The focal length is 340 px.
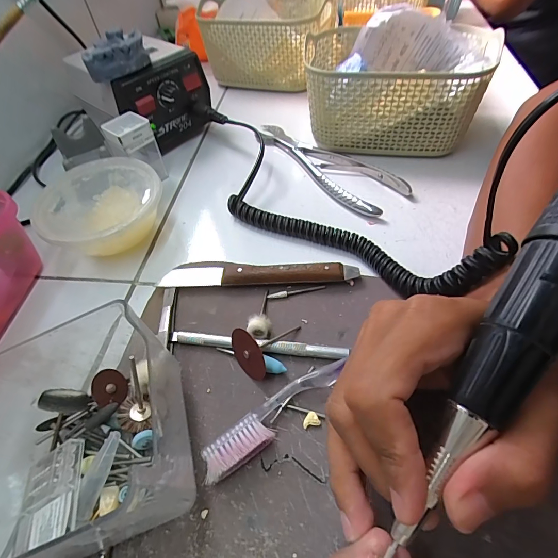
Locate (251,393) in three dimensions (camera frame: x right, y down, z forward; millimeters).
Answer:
(-17, 72, 215)

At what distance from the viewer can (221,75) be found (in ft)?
1.546

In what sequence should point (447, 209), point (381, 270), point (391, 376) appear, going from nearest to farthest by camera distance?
point (391, 376) → point (381, 270) → point (447, 209)

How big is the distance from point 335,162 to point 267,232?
116 mm

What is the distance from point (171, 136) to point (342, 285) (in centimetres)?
27.0

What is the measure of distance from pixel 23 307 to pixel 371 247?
0.282 meters

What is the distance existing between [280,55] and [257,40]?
32mm

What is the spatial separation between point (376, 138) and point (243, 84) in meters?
0.233

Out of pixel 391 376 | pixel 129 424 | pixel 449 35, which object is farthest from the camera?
pixel 449 35

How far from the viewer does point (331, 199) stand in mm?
324

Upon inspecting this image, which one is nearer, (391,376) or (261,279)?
(391,376)

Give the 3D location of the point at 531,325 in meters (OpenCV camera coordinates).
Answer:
(0.088, 0.016, 0.120)

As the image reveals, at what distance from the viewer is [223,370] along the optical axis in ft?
0.739

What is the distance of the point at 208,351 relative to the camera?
0.769 ft

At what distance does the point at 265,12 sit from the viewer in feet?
1.505

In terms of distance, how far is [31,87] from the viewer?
44.7 cm

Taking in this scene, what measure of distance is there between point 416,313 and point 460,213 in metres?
0.206

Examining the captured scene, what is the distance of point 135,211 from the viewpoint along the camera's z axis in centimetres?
27.3

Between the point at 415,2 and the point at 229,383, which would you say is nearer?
the point at 229,383

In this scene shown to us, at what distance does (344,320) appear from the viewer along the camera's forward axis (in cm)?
24.1

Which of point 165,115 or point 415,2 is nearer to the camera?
point 165,115

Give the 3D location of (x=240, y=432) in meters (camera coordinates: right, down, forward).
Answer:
(-0.021, 0.084, 0.187)

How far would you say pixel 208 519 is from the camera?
17.6 cm
